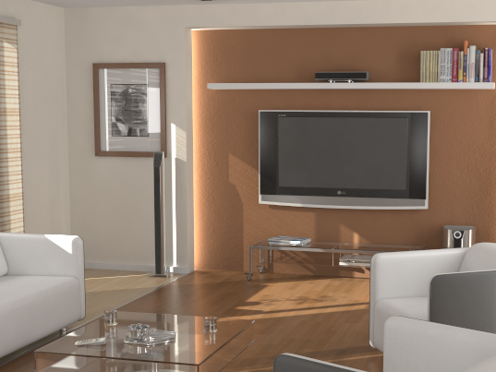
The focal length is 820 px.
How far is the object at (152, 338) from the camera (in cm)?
445.2
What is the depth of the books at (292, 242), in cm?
756.4
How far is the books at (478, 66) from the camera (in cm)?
715.2
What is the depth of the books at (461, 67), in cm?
717.1
